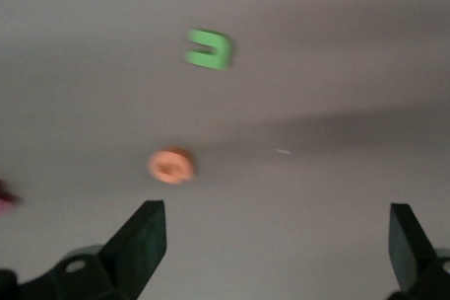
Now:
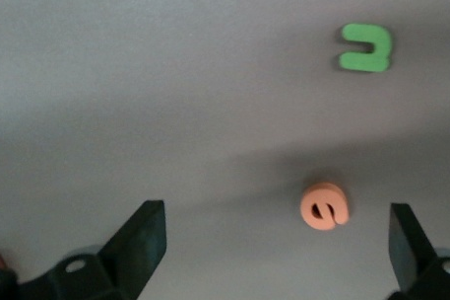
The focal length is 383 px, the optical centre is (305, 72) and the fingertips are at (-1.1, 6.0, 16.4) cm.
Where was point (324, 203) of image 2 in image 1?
[171, 163]
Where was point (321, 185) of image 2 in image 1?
[170, 149]
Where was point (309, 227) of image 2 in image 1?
[157, 179]
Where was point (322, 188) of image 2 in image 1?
[170, 152]
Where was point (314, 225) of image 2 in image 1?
[162, 178]
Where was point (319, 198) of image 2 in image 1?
[167, 159]
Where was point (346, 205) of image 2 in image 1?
[190, 168]
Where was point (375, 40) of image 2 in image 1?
[215, 45]
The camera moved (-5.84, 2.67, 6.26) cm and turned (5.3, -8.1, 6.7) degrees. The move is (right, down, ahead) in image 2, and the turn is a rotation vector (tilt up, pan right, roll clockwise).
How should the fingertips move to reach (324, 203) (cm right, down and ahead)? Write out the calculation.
In image 1: (171, 163)
Lens distortion: small
Without the rotation = (171, 163) rotated by (-5.3, 8.1, -6.7) degrees = (240, 209)
Disparity in x = 240 - 324 = -84 px
Pixels from centre = 240 - 305 = -65 px
Depth = (focal length × move right - pixels from centre × move ahead) / disparity = (383 × (-5.84) - (-65) × 6.26) / (-84) = (-2236.72 - (-406.9)) / (-84) = -1829.82 / (-84) = 21.8 cm
Right of the camera = (x - centre x) × depth / focal length = (324 - 305) × 21.8 / 383 = 1.1 cm
Down from the camera = (y - centre y) × depth / focal length = (203 - 72) × 21.8 / 383 = 7.5 cm
Offset = (right, down, depth) - fingertips = (1.1, 7.5, 21.8) - (-1.1, 6.0, 16.4) = (2.2, 1.5, 5.4) cm
Between the fingers? no
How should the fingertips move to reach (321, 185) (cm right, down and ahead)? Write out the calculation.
In image 1: (170, 149)
Lens distortion: small
Without the rotation = (170, 149) rotated by (-5.3, 8.1, -6.7) degrees = (237, 195)
Disparity in x = 237 - 321 = -84 px
Pixels from centre = 237 - 305 = -68 px
Depth = (focal length × move right - pixels from centre × move ahead) / disparity = (383 × (-5.84) - (-68) × 6.26) / (-84) = (-2236.72 - (-425.68)) / (-84) = -1811.04 / (-84) = 21.6 cm
Right of the camera = (x - centre x) × depth / focal length = (321 - 305) × 21.6 / 383 = 0.9 cm
Down from the camera = (y - centre y) × depth / focal length = (185 - 72) × 21.6 / 383 = 6.4 cm
Offset = (right, down, depth) - fingertips = (0.9, 6.4, 21.6) - (-1.1, 6.0, 16.4) = (2.0, 0.4, 5.2) cm
Between the fingers? no
